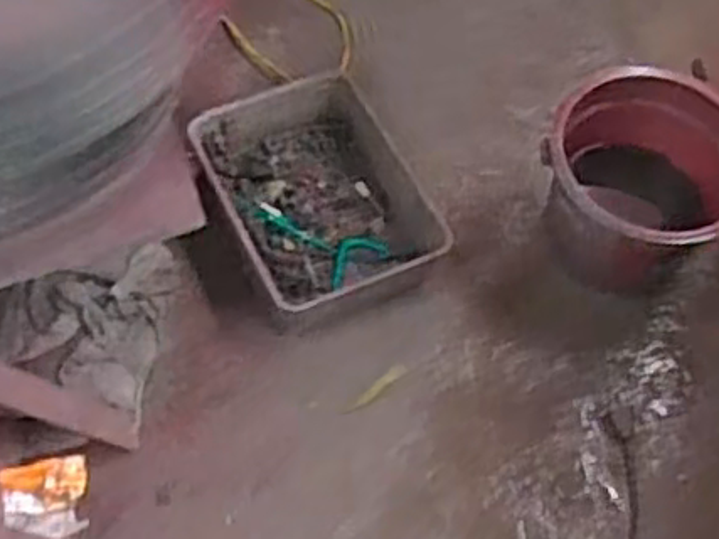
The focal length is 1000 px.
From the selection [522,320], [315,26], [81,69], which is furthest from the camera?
[315,26]

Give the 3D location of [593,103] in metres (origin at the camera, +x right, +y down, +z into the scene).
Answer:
(0.339, -0.240, 1.456)

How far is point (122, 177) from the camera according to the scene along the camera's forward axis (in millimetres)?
1196

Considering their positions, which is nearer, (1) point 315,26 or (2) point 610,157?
(2) point 610,157

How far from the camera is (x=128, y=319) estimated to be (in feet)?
4.729

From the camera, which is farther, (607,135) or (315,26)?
(315,26)

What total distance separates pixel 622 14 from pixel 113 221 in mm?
1159

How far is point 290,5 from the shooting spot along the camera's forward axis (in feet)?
5.600

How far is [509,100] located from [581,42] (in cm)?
17.5

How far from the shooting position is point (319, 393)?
1.427m

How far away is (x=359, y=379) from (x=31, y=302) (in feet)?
1.608

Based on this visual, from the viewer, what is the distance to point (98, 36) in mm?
925

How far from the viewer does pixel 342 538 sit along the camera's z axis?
4.423 feet

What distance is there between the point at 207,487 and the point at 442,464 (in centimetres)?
32.1

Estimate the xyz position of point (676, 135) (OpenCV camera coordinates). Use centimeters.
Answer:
(45.8, -19.4, 145.2)

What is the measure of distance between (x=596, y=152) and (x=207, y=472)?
28.22 inches

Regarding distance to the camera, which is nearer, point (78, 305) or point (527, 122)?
point (78, 305)

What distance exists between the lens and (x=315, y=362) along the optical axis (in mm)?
1442

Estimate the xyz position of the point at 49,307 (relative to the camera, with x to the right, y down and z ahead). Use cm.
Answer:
(-44.9, 5.5, 144.9)

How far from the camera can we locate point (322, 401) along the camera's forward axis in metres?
1.421

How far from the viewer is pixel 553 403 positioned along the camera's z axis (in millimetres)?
1410

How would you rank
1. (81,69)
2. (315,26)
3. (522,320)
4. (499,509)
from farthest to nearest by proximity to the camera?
(315,26) > (522,320) > (499,509) > (81,69)

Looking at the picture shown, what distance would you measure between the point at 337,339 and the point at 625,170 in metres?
0.488
